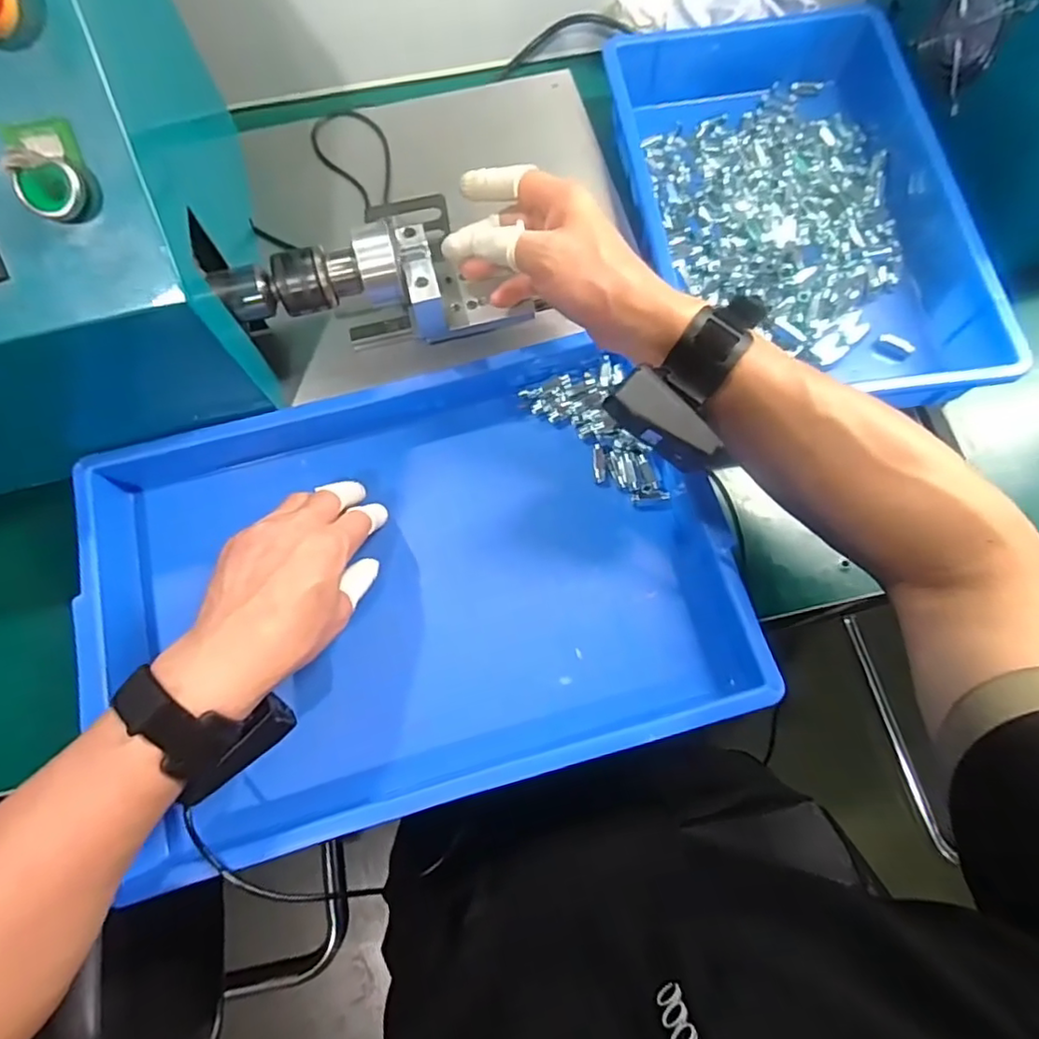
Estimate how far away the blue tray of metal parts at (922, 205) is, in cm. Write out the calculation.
Endpoints: (733, 24), (898, 405)
Real span: about 34.6 cm
Span in pixels = sqrt((898 - 733)^2 + (405 - 24)^2) = 415 px
Focal length: about 610 px
Distance = focal length * real span / span in pixels = 610 * 34.6 / 415 = 50.9 cm
